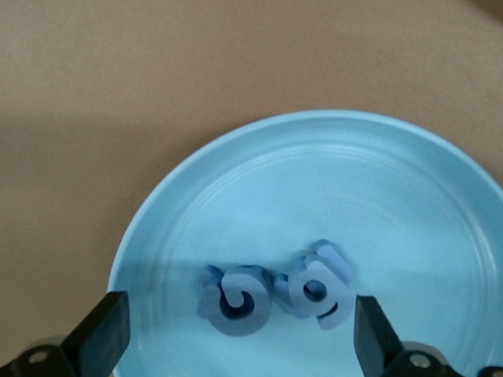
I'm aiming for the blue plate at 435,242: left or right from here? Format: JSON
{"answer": "right"}
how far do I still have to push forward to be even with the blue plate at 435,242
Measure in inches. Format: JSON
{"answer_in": 1.0}
